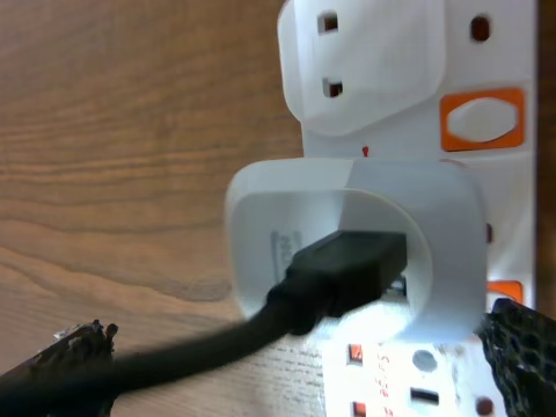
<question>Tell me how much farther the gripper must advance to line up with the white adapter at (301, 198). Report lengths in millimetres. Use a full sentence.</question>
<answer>The forward offset of the white adapter at (301, 198) from the gripper's fingertips along the tool axis is 14 millimetres.</answer>
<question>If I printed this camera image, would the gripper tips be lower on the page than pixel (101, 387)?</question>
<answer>No.</answer>
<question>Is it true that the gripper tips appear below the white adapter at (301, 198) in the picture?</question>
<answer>Yes.</answer>
